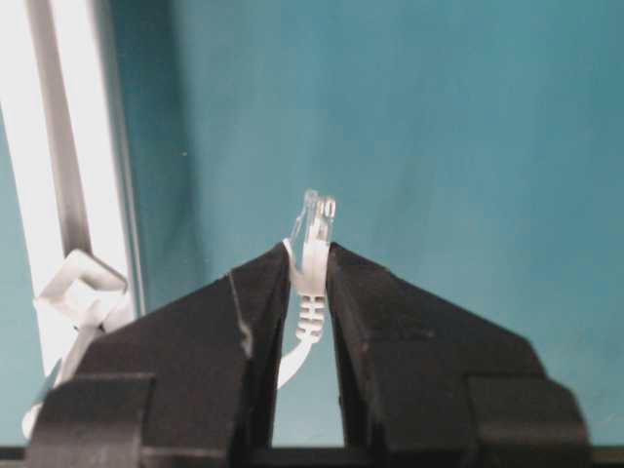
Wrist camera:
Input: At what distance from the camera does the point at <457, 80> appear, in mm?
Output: It's roughly 226 mm from the lens.
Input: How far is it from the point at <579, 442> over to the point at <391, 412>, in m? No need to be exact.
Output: Looks like 0.02 m.
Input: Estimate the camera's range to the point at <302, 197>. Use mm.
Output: The camera is 227 mm from the point at <302, 197>.
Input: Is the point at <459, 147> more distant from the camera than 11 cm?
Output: yes
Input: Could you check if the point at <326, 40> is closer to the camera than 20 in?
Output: yes
